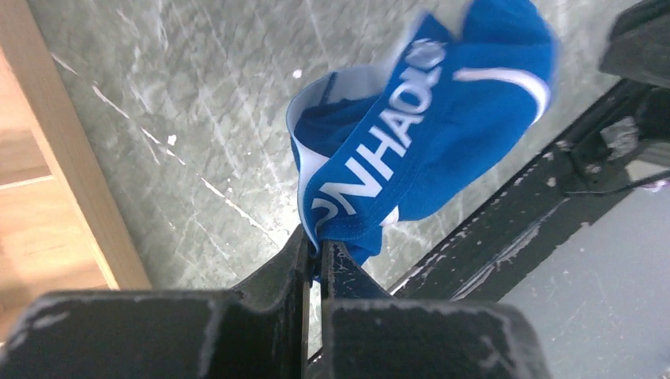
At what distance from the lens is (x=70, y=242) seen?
0.900 ft

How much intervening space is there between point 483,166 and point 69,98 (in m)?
0.278

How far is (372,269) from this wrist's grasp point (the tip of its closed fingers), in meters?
0.219

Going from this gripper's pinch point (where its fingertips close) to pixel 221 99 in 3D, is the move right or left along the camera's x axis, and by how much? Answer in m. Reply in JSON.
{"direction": "left", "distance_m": 0.082}

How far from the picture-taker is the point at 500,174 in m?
0.349

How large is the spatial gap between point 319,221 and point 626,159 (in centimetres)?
40.8

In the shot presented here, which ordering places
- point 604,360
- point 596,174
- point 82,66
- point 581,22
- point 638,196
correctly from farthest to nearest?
point 604,360 → point 638,196 → point 596,174 → point 581,22 → point 82,66

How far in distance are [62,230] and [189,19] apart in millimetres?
194

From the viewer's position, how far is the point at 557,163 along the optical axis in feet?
1.181

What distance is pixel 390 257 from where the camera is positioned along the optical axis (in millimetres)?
354

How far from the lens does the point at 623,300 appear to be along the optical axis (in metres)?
0.460

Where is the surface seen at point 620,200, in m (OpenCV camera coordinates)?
(0.337, 0.010, 0.396)

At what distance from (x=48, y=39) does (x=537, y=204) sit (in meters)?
0.457

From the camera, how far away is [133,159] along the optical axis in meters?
0.267

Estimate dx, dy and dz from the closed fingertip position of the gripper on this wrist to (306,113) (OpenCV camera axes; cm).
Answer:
(-0.9, -6.0, 3.5)

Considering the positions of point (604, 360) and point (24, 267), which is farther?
point (604, 360)

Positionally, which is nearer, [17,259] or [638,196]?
[17,259]

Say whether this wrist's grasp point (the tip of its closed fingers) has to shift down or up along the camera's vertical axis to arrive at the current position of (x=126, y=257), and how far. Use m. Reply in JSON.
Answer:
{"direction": "down", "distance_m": 0.035}

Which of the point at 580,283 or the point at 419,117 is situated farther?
the point at 580,283

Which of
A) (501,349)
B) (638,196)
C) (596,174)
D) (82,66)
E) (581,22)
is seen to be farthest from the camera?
(638,196)

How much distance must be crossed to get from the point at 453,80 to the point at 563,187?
292mm

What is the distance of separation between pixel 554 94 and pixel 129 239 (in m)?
0.413

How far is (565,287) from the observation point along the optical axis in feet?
1.395

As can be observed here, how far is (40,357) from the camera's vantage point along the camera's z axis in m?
0.030

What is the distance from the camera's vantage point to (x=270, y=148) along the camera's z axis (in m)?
0.289

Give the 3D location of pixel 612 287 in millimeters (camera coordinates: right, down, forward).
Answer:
(368, 126, 446)

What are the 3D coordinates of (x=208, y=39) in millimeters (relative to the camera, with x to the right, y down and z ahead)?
(-93, -113, 251)
